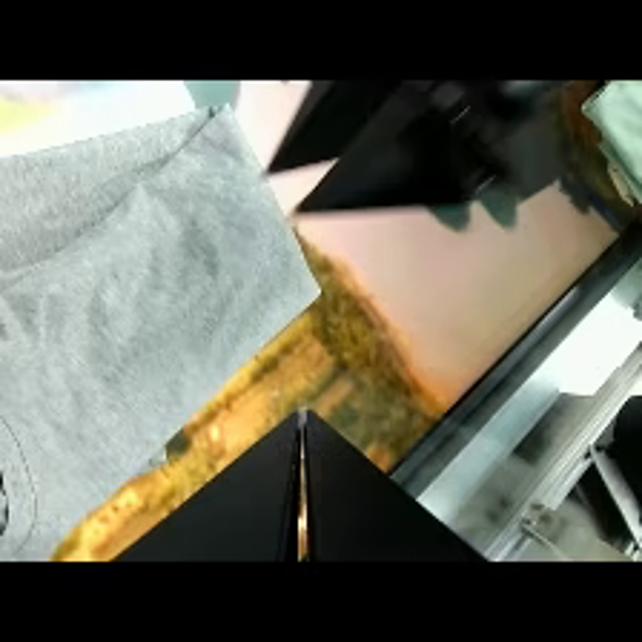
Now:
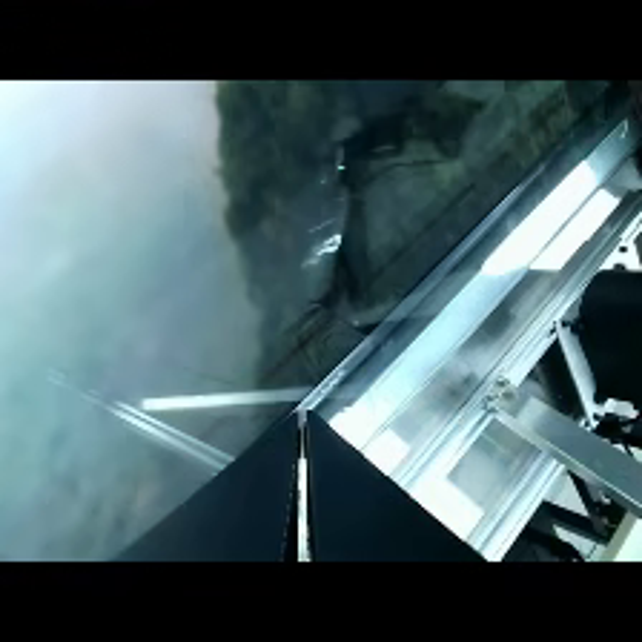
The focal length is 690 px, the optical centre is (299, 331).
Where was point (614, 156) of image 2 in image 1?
[638, 288]
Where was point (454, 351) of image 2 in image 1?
[490, 473]
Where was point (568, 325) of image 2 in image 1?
[603, 449]
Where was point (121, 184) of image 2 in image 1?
[180, 337]
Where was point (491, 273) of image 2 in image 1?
[523, 398]
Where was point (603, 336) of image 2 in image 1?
[640, 460]
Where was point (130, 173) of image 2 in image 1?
[187, 327]
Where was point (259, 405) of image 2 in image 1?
hidden
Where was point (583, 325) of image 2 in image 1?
[618, 448]
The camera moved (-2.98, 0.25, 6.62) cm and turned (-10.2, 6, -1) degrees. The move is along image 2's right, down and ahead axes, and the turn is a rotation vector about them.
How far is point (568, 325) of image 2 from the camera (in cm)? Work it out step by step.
Same point in image 1: (603, 449)
Lens distortion: small
With the camera's turn undone = (603, 449) rotated by (10.2, -6, 1) degrees = (516, 327)
Shift in x = 516 - 568 = -52 px
Pixels from centre = 516 - 299 = 217 px
Depth = (focal length * move right - pixels from centre * move ahead) / shift = (690 * (-2.98) - 217 * 6.62) / (-52) = (-2056.2 - 1436.54) / (-52) = -3492.74 / (-52) = 67.2 cm
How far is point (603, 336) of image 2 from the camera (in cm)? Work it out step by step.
Same point in image 1: (640, 460)
Lens distortion: small
With the camera's turn undone = (640, 460) rotated by (10.2, -6, 1) degrees = (548, 338)
Shift in x = 548 - 603 = -55 px
Pixels from centre = 548 - 299 = 249 px
Depth = (focal length * move right - pixels from centre * move ahead) / shift = (690 * (-2.98) - 249 * 6.62) / (-55) = (-2056.2 - 1648.38) / (-55) = -3704.58 / (-55) = 67.4 cm
